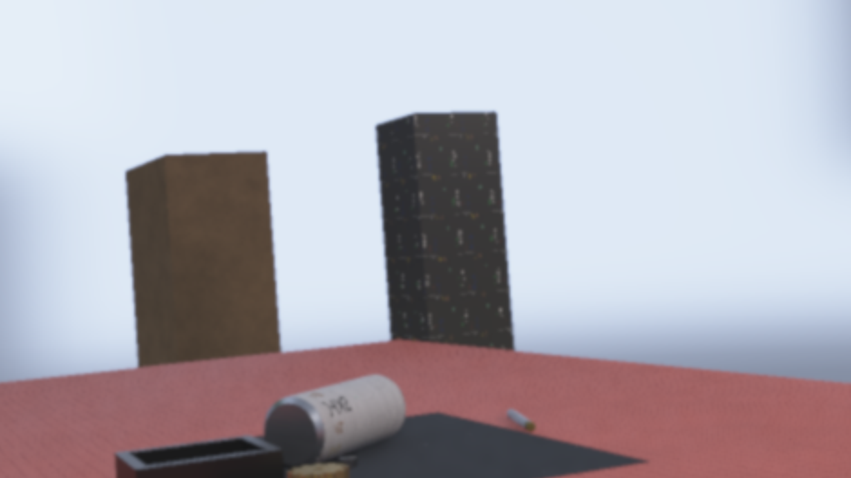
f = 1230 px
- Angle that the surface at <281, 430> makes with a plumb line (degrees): 0°
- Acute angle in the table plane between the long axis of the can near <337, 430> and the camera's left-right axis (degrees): 63°
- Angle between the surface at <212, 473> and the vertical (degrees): 0°
